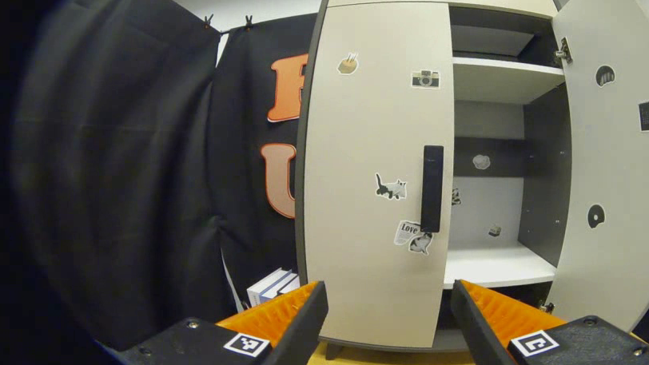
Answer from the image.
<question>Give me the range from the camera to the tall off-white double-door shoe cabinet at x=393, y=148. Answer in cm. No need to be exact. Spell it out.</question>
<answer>Forty centimetres.</answer>
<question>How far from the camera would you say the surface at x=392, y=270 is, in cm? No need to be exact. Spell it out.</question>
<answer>Forty-two centimetres.</answer>
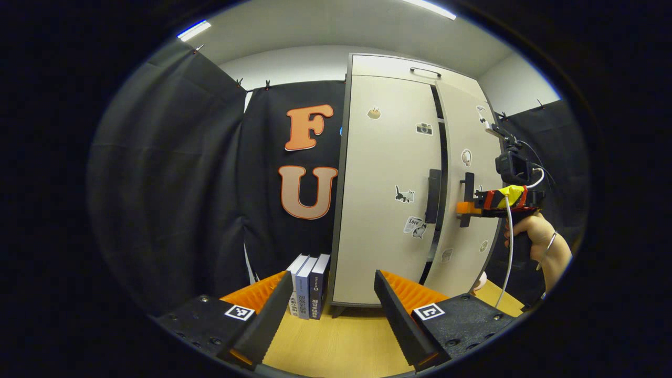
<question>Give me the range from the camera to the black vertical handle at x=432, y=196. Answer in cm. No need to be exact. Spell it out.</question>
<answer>Thirty-five centimetres.</answer>
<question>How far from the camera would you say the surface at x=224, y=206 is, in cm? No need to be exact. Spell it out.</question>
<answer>Seventy-eight centimetres.</answer>
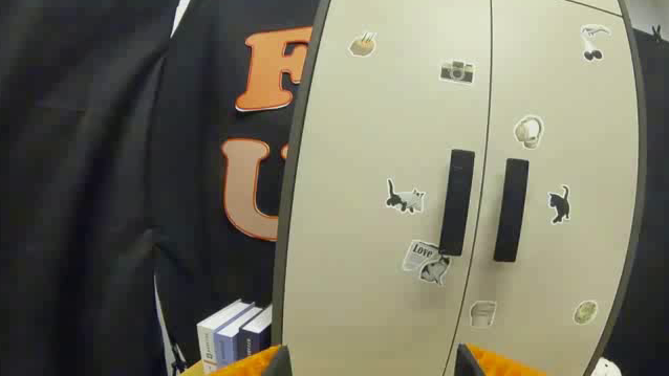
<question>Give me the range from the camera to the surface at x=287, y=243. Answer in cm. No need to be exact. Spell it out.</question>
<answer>Forty-seven centimetres.</answer>
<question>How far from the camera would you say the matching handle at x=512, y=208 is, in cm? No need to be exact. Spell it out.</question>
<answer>Thirty-seven centimetres.</answer>
